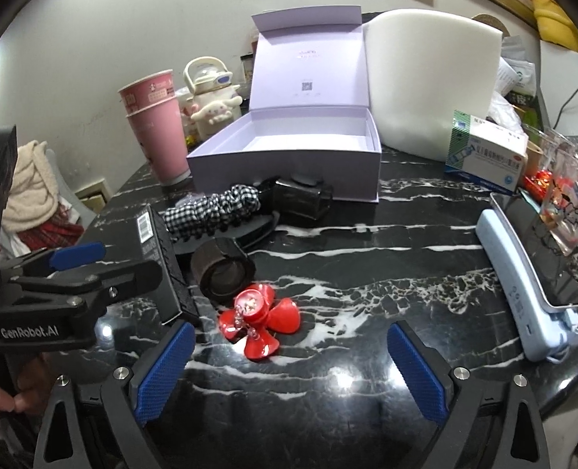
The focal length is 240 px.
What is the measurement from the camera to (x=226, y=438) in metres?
0.097

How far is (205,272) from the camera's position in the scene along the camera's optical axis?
0.148m

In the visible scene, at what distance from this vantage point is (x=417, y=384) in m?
0.070

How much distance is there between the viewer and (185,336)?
0.318ft

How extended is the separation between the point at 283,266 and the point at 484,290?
0.173m

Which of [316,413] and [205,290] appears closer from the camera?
[316,413]

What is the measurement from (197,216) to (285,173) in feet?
0.334

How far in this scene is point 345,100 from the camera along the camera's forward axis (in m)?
0.374

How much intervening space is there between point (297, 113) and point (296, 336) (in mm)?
388

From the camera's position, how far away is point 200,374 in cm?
12.9

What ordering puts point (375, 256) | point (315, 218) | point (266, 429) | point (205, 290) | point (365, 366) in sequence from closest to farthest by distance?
point (266, 429) → point (365, 366) → point (205, 290) → point (375, 256) → point (315, 218)

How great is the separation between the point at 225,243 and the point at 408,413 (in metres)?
0.163

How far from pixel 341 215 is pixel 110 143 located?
3.019 ft

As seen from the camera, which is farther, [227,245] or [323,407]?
[227,245]

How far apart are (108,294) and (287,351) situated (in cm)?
10.9

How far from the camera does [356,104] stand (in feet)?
1.217

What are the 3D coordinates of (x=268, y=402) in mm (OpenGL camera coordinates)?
(-12, -96, -114)

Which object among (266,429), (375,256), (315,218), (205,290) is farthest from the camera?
(315,218)

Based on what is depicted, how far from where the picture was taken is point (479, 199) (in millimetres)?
238

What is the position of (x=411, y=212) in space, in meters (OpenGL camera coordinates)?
(0.128, 0.025, -0.229)

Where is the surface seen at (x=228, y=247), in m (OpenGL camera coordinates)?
(-0.041, -0.009, -0.162)

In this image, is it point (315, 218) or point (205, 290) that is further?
point (315, 218)

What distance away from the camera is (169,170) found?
33.0 cm
